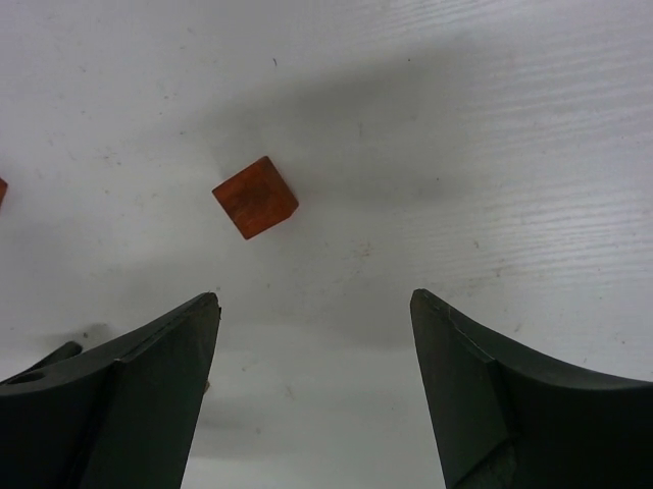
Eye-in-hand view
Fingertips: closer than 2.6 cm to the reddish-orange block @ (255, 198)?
no
